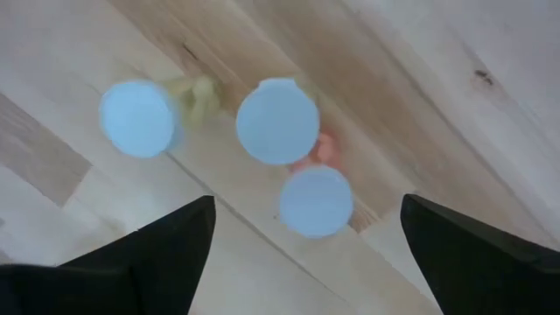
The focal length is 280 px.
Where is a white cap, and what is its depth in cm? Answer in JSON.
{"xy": [278, 112], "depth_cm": 8.6}
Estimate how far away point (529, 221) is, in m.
0.154
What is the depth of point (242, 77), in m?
0.144
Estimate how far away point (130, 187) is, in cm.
17.7
